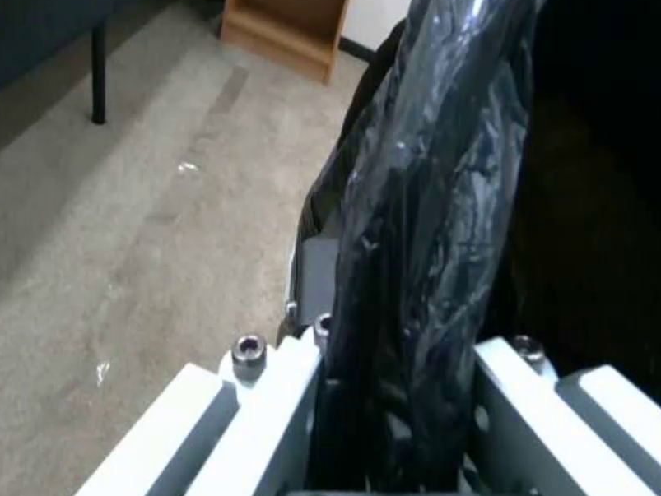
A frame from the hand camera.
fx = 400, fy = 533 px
Would the spot at (384, 8) be farther from the viewpoint than the spot at (249, 311)? Return a boolean.
true

Tell me the distance from the viewpoint to the spot at (471, 258). Use cm. Round it. Just the number.
7

The spot at (312, 422) — depth, in cm? Round it. Just the number.
9

From the viewpoint of this shot, is the spot at (235, 109) under 80 cm away? Return a boolean.
false

Work out how far the spot at (405, 257) is from the camera's viewpoint. Use cm. Round it. Just the number.
7

Need depth of the spot at (453, 118) from the camera. Use cm. Round it. Just the number.
7

Kindly provide the distance between the spot at (312, 422) and the spot at (471, 258). Use cm. Round it. Just the number.
4

